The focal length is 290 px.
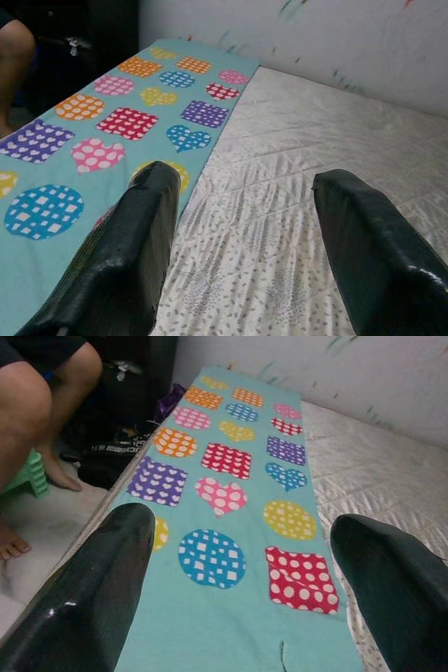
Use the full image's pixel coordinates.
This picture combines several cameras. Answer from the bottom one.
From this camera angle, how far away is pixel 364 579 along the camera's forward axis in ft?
0.27

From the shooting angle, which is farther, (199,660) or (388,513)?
(388,513)

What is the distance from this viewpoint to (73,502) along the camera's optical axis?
3.506ft

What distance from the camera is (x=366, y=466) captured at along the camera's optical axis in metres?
1.04

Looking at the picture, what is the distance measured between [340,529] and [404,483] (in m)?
1.10

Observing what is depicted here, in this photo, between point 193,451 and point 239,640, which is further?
point 193,451

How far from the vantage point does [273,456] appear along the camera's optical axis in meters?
0.89

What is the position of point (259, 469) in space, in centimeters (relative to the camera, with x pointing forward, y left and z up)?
(81.6, -10.2, 10.0)

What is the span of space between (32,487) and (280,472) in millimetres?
848

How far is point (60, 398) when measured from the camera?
0.89 metres

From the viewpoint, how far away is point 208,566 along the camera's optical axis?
1.721 ft

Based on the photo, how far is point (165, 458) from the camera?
72.9 cm

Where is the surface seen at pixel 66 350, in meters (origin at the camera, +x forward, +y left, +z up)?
(0.821, 0.451, 0.440)

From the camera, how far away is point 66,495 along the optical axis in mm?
1078

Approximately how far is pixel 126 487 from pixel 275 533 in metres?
0.34

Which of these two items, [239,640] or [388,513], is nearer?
[239,640]

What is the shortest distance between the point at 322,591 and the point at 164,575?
0.983 feet
